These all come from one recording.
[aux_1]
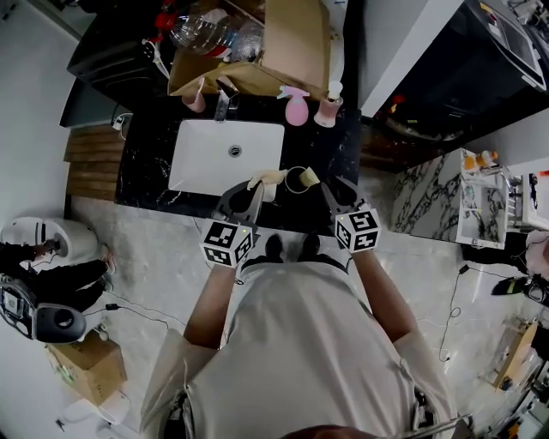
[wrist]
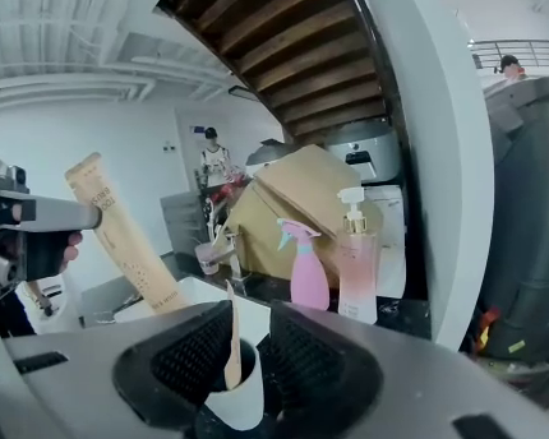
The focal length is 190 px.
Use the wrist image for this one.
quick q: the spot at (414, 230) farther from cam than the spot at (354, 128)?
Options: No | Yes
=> Yes
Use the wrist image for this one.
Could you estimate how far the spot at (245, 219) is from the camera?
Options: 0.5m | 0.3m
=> 0.5m
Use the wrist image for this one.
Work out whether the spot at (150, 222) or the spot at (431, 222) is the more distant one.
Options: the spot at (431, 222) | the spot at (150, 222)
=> the spot at (150, 222)
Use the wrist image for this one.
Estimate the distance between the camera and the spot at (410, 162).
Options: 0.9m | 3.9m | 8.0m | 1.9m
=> 1.9m
